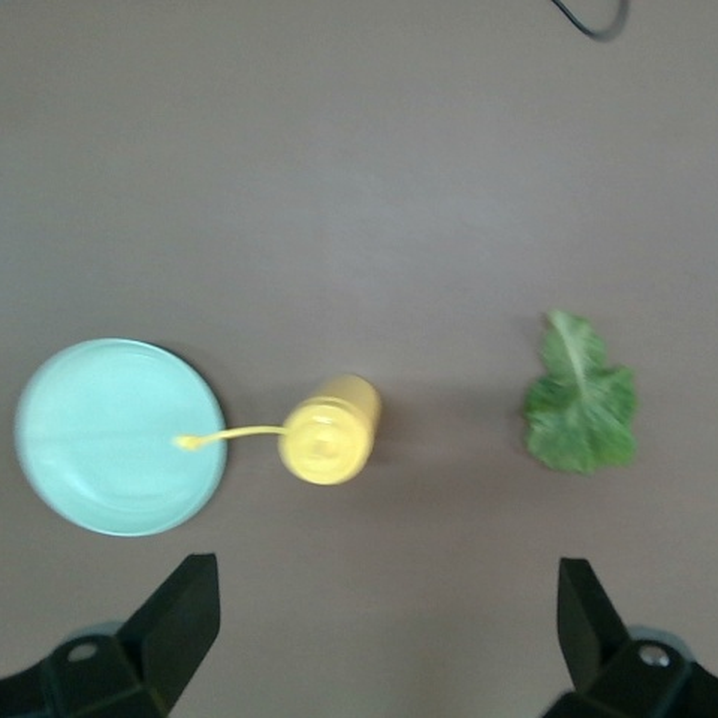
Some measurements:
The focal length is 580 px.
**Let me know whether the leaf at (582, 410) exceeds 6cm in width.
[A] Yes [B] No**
A

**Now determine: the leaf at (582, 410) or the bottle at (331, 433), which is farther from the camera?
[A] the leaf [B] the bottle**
A

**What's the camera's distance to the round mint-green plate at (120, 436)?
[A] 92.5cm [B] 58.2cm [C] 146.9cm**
B

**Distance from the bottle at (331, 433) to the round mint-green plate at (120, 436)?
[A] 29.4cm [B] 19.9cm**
A

